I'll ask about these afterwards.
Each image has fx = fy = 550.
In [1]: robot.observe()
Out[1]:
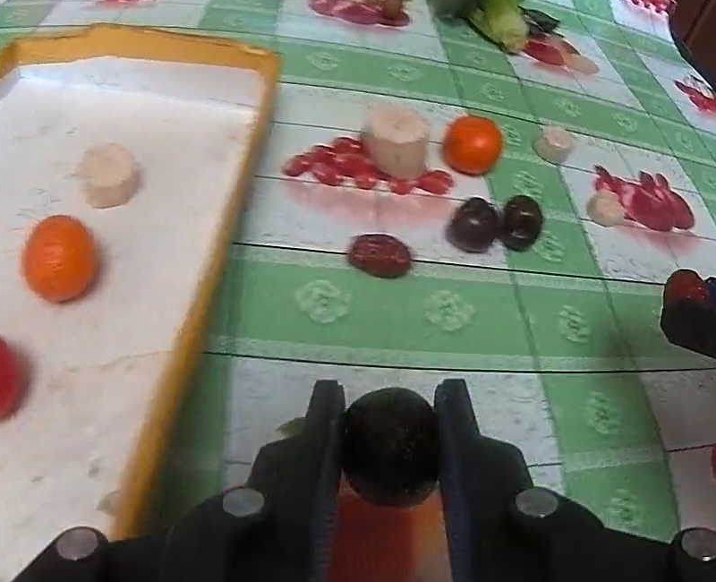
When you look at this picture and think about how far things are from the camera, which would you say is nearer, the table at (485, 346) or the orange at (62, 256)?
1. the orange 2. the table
1

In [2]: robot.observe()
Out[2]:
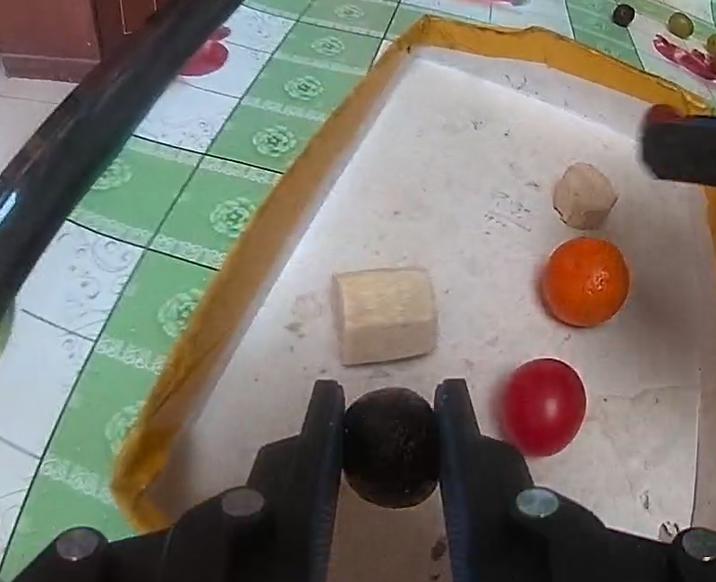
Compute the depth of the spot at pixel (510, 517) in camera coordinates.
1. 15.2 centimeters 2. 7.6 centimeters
2

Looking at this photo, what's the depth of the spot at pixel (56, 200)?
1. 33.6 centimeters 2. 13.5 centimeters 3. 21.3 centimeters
3

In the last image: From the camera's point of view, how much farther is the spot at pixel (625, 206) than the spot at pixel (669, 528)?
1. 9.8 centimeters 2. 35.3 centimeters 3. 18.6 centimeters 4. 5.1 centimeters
1

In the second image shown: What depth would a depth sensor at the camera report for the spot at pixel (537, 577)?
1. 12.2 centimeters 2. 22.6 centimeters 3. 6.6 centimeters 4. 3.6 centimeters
3

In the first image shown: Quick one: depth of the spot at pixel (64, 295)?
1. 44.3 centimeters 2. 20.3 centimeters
2

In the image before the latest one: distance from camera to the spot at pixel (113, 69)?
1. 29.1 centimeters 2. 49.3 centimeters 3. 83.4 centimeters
1

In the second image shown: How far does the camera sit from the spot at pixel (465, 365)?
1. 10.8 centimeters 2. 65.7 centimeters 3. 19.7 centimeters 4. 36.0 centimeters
3

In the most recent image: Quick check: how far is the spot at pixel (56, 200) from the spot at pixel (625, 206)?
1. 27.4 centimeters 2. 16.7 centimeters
1

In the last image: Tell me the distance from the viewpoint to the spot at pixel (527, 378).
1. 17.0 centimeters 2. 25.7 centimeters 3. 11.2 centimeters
1

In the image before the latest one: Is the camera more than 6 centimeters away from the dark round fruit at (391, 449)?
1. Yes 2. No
1

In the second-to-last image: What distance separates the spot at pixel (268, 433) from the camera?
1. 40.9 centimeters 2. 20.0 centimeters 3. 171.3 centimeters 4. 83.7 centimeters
2

